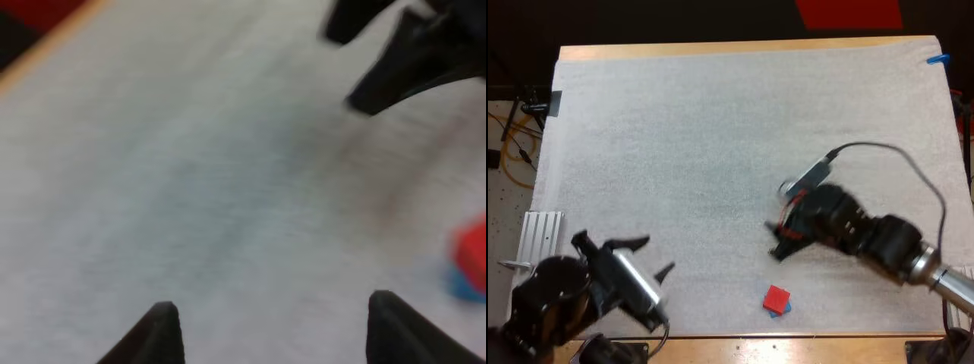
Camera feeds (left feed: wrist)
**Is point (294, 202) further back in the scene than the blue cube at (461, 286)? True or false?**
true

**Point (321, 131) closer than the red cube at (473, 252)? True or false?**
false

**Please tell me the depth of point (325, 171) as seen from the camera. (Unit: mm)**
482 mm

**I want to know how far point (417, 166) is from the camera. (Unit: mm)**
465 mm

**Could you estimate how far point (271, 269) is from the camera, in mm?**
439 mm

**How far away from the viewer does point (469, 303) sit, in mm?**
391 mm

**Please compute the straight-line distance between the blue cube at (461, 286) and the red cube at (473, 252). (Unit: mm)**
41 mm

